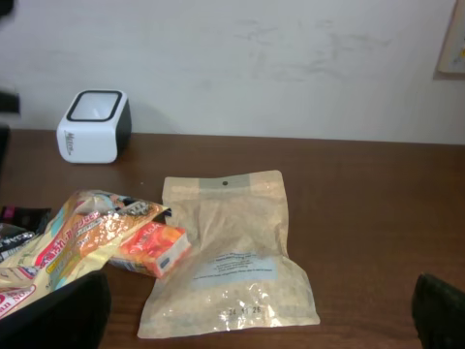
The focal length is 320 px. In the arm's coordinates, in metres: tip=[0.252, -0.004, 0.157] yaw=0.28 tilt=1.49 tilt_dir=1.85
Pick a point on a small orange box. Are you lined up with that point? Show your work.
Small orange box: pixel (149, 248)
Going straight down, the gripper lands: below the picture
Offset right in the picture ≈ -0.100 m
Offset up in the picture ≈ 0.158 m
Picture right, in the arm's axes = (cos(yaw), sin(yaw)) = (cos(0.28), sin(0.28)) = (0.961, 0.276)
Picture up, in the arm's axes = (-sin(yaw), cos(yaw)) = (-0.276, 0.961)
Move = offset right · picture right + offset up · picture up = -0.100 · (0.961, 0.276) + 0.158 · (-0.276, 0.961) = (-0.140, 0.124) m
New position = tip + move = (0.252, -0.004) + (-0.140, 0.124) = (0.112, 0.120) m
Length of the move = √((-0.140)² + 0.124²) = 0.187 m
Lined up (within 0.02 m)? 0.187 ≥ 0.02, so no
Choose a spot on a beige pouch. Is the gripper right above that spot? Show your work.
Beige pouch: pixel (229, 252)
Going straight down, the gripper lands: below the picture
Offset right in the picture ≈ -0.025 m
Offset up in the picture ≈ 0.153 m
Picture right, in the arm's axes = (cos(yaw), sin(yaw)) = (cos(0.28), sin(0.28)) = (0.961, 0.276)
Picture up, in the arm's axes = (-sin(yaw), cos(yaw)) = (-0.276, 0.961)
Move = offset right · picture right + offset up · picture up = -0.025 · (0.961, 0.276) + 0.153 · (-0.276, 0.961) = (-0.066, 0.140) m
New position = tip + move = (0.252, -0.004) + (-0.066, 0.140) = (0.186, 0.136) m
Length of the move = √((-0.066)² + 0.140²) = 0.155 m
Lined up (within 0.02 m)? 0.155 ≥ 0.02, so no
